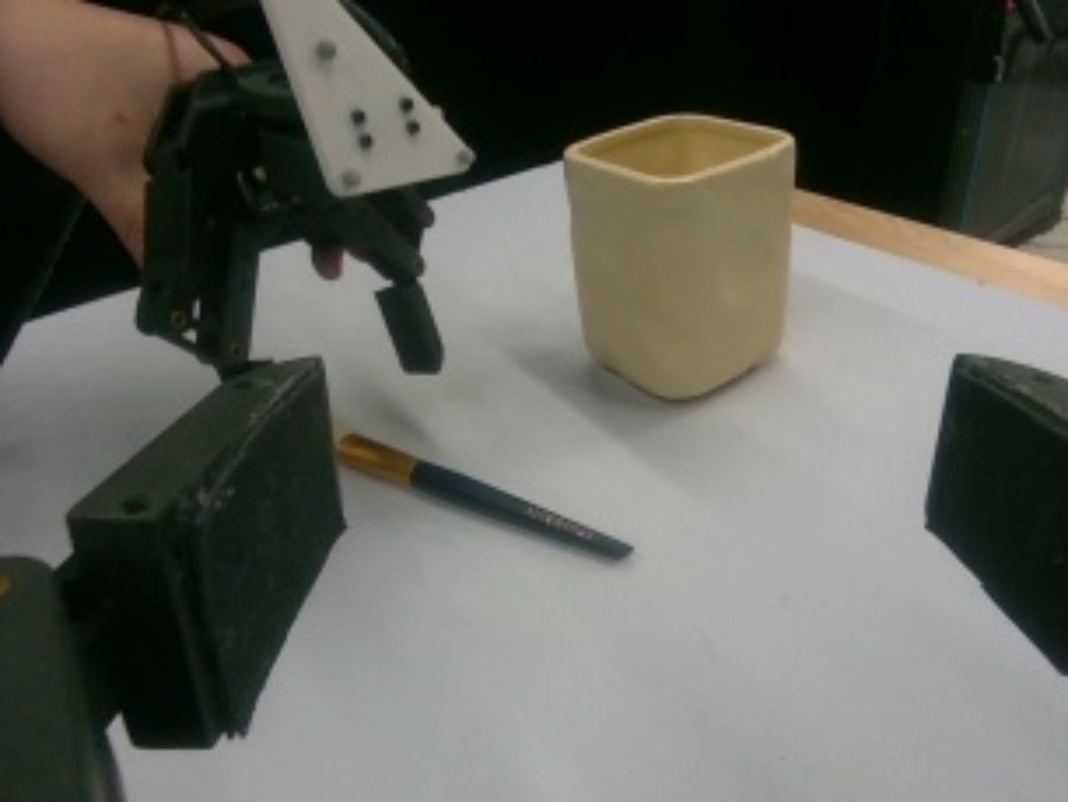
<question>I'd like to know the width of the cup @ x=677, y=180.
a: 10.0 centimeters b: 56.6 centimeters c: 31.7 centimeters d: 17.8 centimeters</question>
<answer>a</answer>
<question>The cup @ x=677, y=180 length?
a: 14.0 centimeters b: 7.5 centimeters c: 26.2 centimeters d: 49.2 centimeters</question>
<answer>a</answer>
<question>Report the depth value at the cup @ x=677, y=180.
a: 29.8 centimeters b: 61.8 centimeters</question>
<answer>a</answer>
